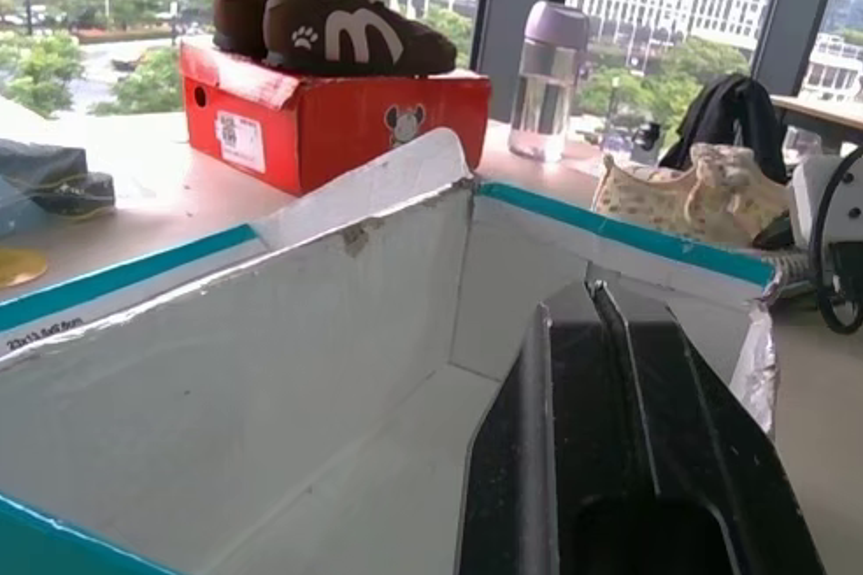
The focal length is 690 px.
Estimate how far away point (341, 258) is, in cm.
22.8
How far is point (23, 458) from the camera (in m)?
0.14
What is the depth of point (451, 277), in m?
0.30
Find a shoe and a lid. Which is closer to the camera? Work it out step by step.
Shoe: pixel (328, 28), depth ≈ 49.2 cm
Lid: pixel (555, 23), depth ≈ 70.6 cm
Comparison: 49.2 < 70.6
Answer: shoe
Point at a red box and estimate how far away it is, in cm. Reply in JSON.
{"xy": [293, 130], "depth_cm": 47.8}
